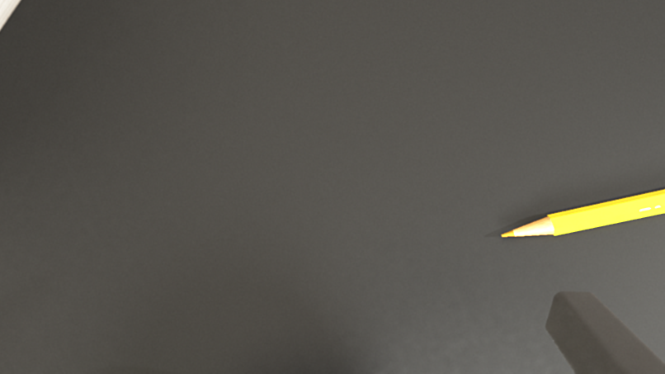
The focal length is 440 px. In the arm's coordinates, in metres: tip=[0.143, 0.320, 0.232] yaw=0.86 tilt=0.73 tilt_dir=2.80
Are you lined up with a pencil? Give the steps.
Pencil: at (595, 215)
Where the gripper would land if lowered vertically: (394, 298)
Offset right in the picture ≈ 0.098 m
Offset up in the picture ≈ 0.041 m
Picture right, in the arm's axes = (cos(yaw), sin(yaw)) = (cos(0.86), sin(0.86)) = (0.652, 0.758)
Picture up, in the arm's axes = (-sin(yaw), cos(yaw)) = (-0.758, 0.652)
Move = offset right · picture right + offset up · picture up = 0.098 · (0.652, 0.758) + 0.041 · (-0.758, 0.652) = (0.033, 0.101) m
New position = tip + move = (0.143, 0.320) + (0.033, 0.101) = (0.176, 0.421) m
Distance to move = √(0.033² + 0.101²) = 0.106 m
Lined up (within 0.02 m)? 0.106 ≥ 0.02, so no
